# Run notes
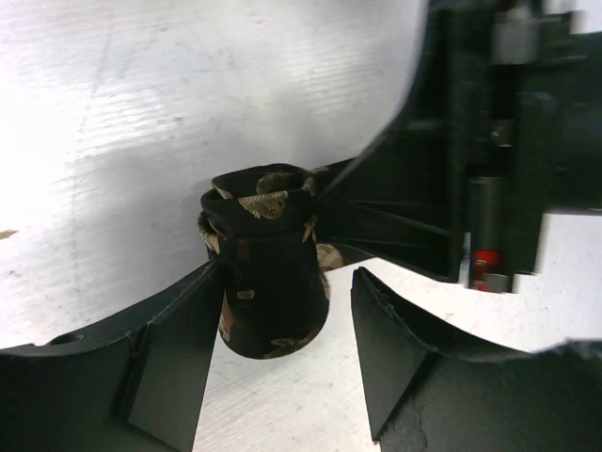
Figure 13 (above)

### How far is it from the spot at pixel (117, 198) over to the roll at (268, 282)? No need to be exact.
3 inches

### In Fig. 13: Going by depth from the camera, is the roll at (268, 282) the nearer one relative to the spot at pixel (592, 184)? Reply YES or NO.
NO

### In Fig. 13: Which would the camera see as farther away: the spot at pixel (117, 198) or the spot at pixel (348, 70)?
the spot at pixel (348, 70)

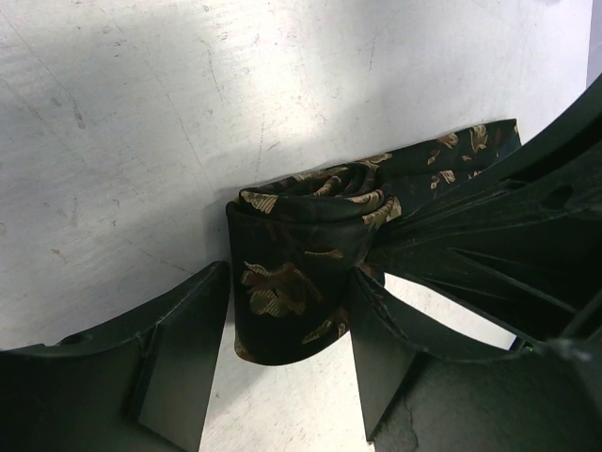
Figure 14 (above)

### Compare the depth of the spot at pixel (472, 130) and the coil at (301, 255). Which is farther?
the spot at pixel (472, 130)

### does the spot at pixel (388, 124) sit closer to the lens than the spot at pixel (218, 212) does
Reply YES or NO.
NO

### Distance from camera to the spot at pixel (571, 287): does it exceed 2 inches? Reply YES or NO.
YES

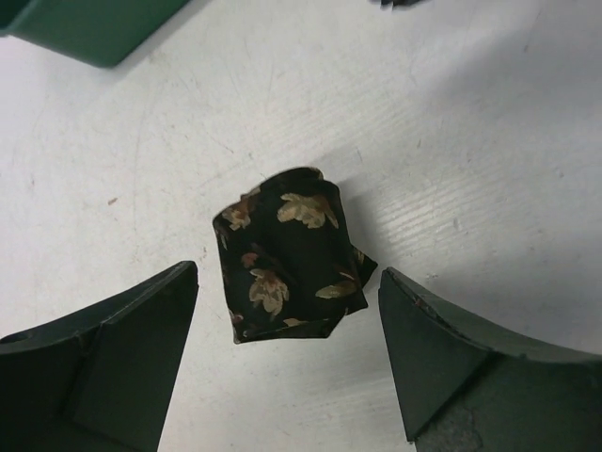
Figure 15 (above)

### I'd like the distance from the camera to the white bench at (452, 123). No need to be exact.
8 inches

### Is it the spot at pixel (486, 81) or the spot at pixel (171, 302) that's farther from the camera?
the spot at pixel (486, 81)

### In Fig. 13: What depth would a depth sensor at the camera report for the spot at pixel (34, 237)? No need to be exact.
6 inches

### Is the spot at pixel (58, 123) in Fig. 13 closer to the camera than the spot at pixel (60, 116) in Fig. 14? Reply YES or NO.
NO

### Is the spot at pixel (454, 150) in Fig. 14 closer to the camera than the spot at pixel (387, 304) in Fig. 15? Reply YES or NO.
NO

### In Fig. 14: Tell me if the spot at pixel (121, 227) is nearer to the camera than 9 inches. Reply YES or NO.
YES

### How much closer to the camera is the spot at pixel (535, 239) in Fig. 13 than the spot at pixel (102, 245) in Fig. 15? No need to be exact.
9 inches

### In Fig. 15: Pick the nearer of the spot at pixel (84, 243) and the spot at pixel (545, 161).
the spot at pixel (545, 161)

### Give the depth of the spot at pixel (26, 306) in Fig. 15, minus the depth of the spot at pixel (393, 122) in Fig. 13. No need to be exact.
10 inches

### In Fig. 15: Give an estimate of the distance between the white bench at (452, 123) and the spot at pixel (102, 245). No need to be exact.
12 inches

